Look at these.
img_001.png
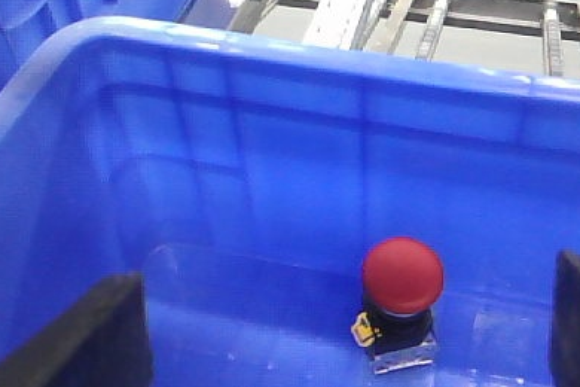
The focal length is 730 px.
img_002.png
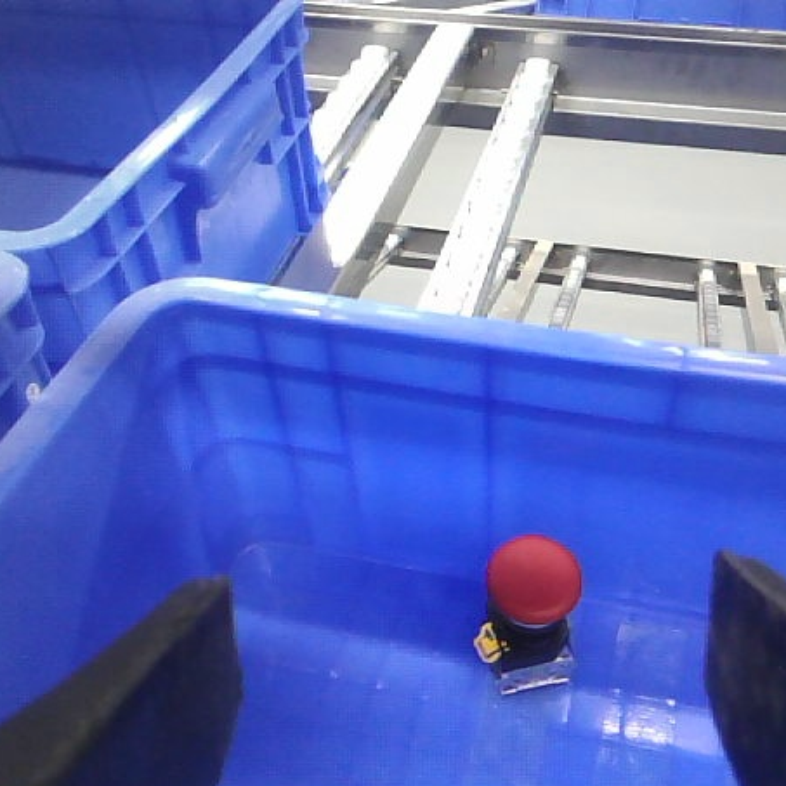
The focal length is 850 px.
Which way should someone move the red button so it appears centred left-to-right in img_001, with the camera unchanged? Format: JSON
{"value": "left"}
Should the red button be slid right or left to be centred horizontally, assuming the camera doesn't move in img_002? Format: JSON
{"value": "left"}
